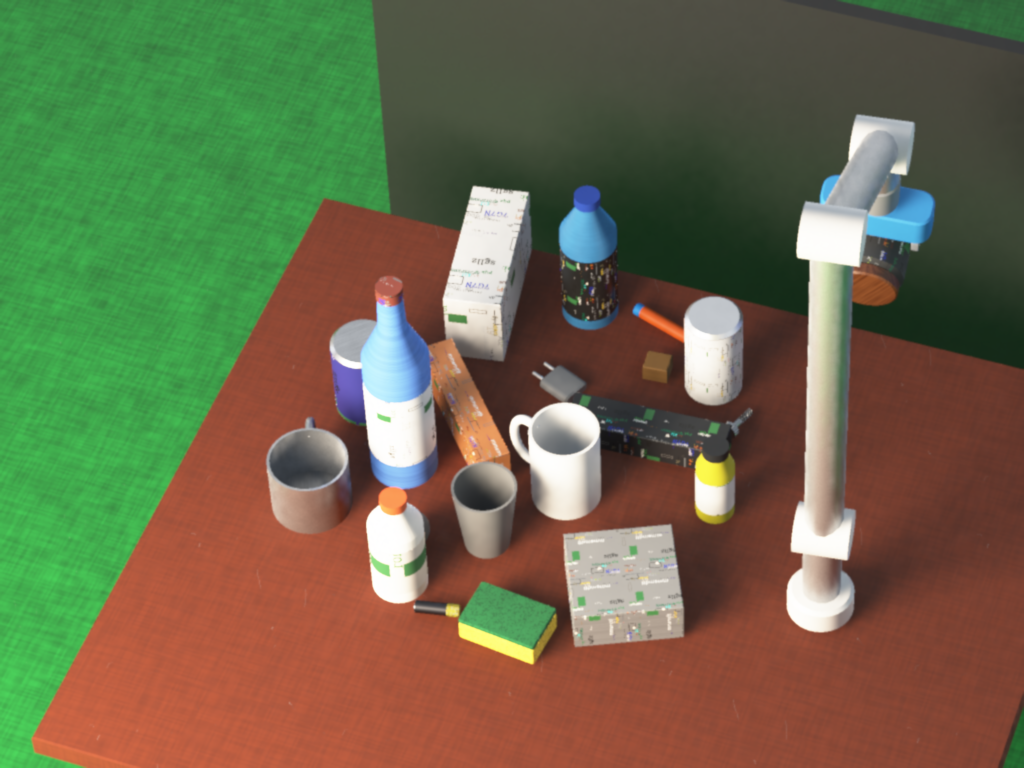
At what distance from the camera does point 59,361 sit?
5360 mm

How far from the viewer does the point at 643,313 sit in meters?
4.42

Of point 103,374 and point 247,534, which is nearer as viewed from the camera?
point 247,534

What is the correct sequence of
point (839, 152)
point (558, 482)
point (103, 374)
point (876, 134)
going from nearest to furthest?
point (876, 134) < point (558, 482) < point (839, 152) < point (103, 374)

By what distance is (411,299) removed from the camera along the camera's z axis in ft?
14.66

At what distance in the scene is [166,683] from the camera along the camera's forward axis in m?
4.12

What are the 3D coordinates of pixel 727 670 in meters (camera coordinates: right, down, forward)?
(0.234, 0.311, 4.099)

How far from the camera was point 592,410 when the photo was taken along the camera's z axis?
4.30 meters

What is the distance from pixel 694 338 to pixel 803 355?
18.3cm

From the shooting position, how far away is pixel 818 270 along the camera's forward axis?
3.67 meters

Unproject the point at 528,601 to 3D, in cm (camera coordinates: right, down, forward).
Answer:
(1.8, 23.8, 413.0)

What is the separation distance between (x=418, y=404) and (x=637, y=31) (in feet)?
1.94

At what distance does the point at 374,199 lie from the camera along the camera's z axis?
554.4cm

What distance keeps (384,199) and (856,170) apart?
1.84 metres

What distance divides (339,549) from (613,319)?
457 millimetres

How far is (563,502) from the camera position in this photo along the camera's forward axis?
4220 millimetres

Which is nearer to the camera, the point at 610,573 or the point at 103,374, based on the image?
the point at 610,573

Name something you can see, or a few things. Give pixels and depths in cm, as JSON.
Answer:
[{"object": "box", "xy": [651, 430], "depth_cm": 427.7}, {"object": "sponge", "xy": [507, 622], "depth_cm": 411.3}]
